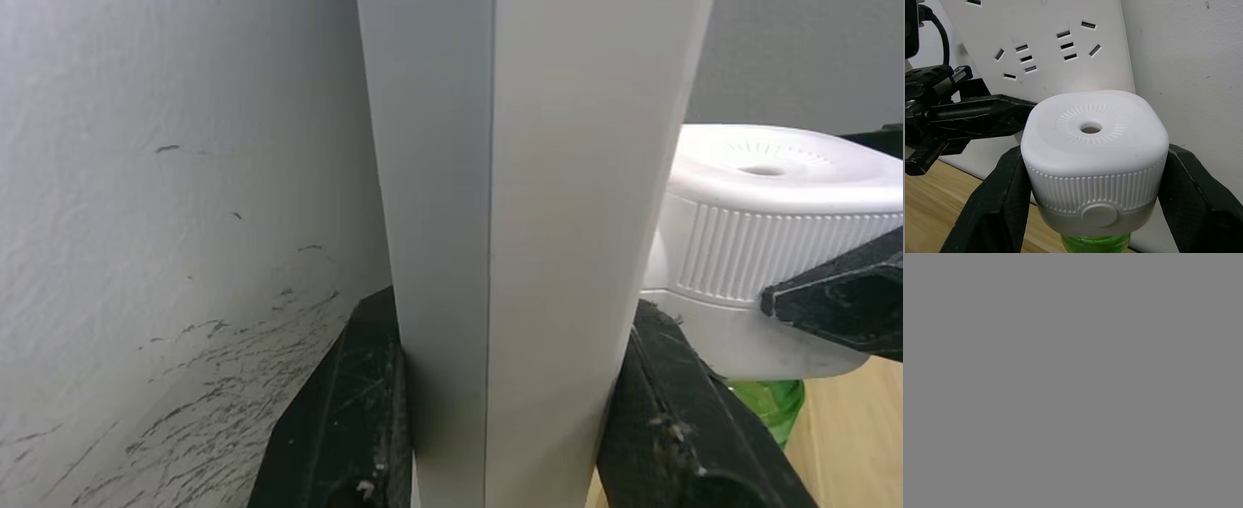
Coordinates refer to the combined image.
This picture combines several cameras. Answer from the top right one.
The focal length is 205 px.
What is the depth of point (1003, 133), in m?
0.130
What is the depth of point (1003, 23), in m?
0.101
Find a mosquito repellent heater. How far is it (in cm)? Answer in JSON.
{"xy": [1094, 158], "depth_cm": 6.7}
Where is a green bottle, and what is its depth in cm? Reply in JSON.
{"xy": [1095, 244], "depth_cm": 9.3}
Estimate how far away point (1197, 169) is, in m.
0.069
